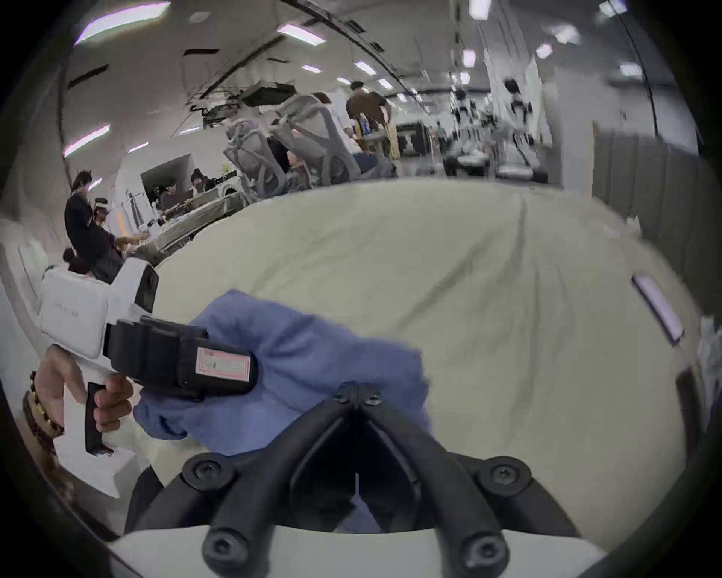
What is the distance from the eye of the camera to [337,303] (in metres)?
0.276

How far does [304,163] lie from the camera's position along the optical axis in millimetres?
1235

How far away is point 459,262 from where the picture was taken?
302mm

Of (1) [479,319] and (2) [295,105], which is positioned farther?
(2) [295,105]

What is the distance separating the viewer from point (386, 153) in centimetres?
138.9

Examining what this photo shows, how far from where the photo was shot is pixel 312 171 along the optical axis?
122.9 cm

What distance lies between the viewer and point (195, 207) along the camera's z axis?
98.28 inches

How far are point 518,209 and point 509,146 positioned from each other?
3.091m

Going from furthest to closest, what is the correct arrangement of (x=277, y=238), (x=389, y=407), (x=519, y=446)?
(x=277, y=238), (x=519, y=446), (x=389, y=407)

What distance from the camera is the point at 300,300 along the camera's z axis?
0.294 metres

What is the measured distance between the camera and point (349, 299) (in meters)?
0.278

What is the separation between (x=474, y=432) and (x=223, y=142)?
803.4 cm

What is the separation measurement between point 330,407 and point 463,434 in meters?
0.120

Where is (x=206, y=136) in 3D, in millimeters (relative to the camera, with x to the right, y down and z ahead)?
(-4739, -4675, 4278)

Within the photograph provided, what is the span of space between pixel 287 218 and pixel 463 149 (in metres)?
3.569

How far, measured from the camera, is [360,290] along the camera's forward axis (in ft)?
0.948

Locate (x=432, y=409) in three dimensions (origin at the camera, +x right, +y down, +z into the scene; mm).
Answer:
(58, 98, 151)

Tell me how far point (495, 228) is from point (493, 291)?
21.3 centimetres

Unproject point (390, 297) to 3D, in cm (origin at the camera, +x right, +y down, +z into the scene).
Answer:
(3.7, 1.0, 26.9)

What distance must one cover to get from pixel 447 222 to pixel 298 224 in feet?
1.335

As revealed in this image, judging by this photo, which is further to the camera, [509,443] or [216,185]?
[216,185]

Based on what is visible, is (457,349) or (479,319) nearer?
(457,349)

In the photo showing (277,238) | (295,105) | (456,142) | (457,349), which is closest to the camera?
(457,349)
